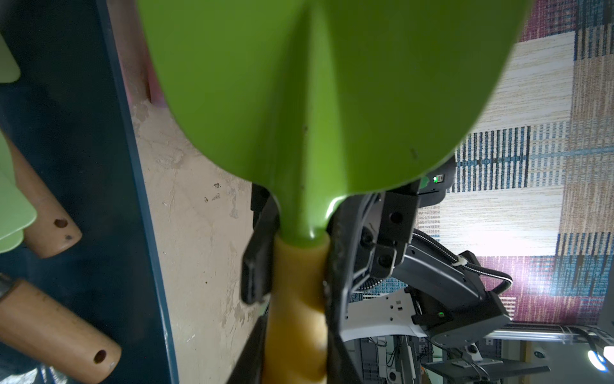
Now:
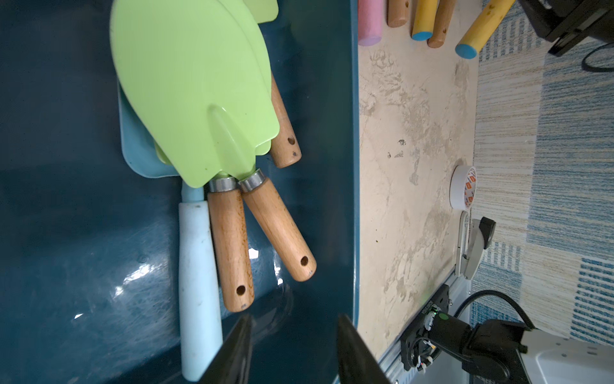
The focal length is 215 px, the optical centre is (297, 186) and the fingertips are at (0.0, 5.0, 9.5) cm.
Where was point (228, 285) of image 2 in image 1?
out of view
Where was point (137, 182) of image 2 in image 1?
out of view
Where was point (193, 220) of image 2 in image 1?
out of view
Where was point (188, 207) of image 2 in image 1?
out of view
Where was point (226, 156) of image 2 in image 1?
out of view
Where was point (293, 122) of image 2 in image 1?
[63, 198]
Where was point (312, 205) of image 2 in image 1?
[108, 285]
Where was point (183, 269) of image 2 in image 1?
out of view
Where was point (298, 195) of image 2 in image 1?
[87, 278]
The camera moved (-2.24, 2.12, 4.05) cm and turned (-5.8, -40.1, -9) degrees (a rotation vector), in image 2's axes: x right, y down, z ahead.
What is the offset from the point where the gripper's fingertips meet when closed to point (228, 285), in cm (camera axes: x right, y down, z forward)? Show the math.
Same point in image 1: out of view, so can't triangulate
Estimated depth ≈ 15.0 cm
Right of the camera ≈ -4.8 cm
Down from the camera ≈ 6.5 cm
Offset = (right, down, depth) − fingertips = (-4.8, 6.5, 15.0) − (0.0, 5.0, 9.5) = (-4.8, 1.5, 5.5) cm
Would the fingertips close on that exact spot? no
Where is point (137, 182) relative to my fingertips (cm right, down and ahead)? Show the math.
Same point in image 1: out of view, so can't triangulate
Estimated depth ≈ 12.8 cm
Right of the camera = (x − centre x) × depth ÷ focal length = (137 − 297) × 12.8 ÷ 215 = -9.5 cm
Down from the camera = (y − centre y) × depth ÷ focal length = (182 − 186) × 12.8 ÷ 215 = -0.2 cm
Offset = (right, down, depth) − fingertips = (-9.5, -0.2, 12.8) − (0.0, 5.0, 9.5) = (-9.5, -5.2, 3.3) cm
Would the fingertips close on that exact spot? no
